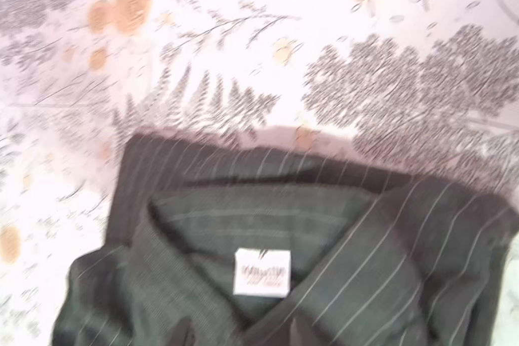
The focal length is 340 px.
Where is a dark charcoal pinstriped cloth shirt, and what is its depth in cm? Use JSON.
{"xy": [396, 243], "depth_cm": 15.1}
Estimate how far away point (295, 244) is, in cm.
18.2
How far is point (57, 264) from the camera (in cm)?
32.5
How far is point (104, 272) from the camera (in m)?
0.241
